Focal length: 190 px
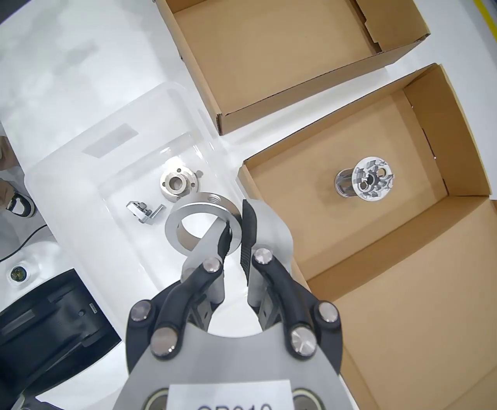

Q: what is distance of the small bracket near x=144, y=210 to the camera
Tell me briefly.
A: It's about 28 cm away.
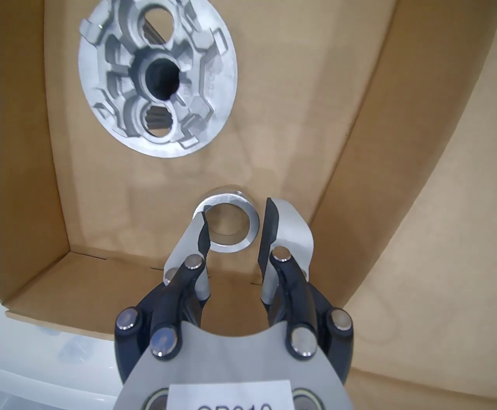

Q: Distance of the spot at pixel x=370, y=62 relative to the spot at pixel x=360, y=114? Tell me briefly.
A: Around 3 cm.
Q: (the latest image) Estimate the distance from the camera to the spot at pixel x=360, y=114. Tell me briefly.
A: Depth: 13 cm.
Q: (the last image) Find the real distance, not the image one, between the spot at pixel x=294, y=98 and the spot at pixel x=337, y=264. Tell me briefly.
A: About 12 cm, straight-line.
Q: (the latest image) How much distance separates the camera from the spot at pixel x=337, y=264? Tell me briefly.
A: The depth is 13 cm.
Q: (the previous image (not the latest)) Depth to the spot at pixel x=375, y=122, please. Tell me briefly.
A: 30 cm.
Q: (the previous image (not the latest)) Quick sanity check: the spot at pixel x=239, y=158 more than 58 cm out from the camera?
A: No
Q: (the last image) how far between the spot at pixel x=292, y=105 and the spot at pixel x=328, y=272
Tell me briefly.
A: Estimated: 12 cm.
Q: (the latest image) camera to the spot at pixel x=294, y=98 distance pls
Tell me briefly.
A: 13 cm from the camera.
